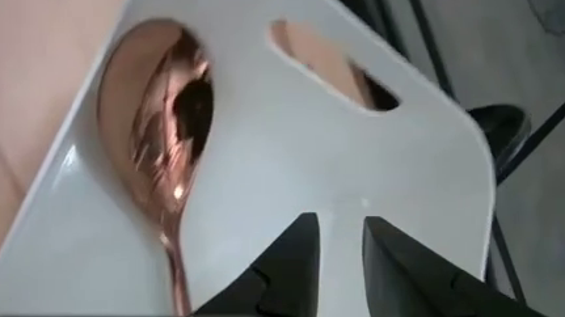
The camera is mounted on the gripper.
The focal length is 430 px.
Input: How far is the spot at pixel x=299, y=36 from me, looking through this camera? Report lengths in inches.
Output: 8.6 in
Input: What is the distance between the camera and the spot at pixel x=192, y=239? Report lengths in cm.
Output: 17.1 cm
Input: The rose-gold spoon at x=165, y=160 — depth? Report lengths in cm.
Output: 14.4 cm
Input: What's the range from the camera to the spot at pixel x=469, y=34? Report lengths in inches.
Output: 76.5 in
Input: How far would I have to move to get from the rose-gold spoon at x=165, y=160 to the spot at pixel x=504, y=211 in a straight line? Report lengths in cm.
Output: 211.5 cm
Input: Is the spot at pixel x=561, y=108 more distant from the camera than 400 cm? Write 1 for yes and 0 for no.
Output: 0
